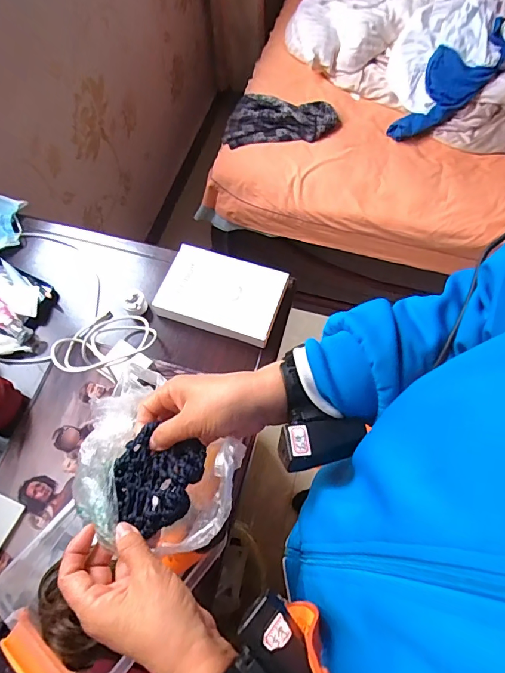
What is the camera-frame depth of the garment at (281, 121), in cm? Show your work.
Edge pixels: (224, 132), (341, 122)
Actual size across the line of sight ≈ 31.7 cm
Apparent size = sqrt((341 - 224)^2 + (132 - 122)^2) = 117 px
Focal length ≈ 420 px
Depth = focal length * actual size / apparent size = 420 * 31.7 / 117 = 113.8 cm
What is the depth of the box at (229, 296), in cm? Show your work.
Edge pixels: (164, 277), (277, 312)
Actual size across the line of sight ≈ 17.1 cm
Apparent size = sqrt((277 - 164)^2 + (312 - 277)^2) = 118 px
Depth = focal length * actual size / apparent size = 420 * 17.1 / 118 = 60.9 cm
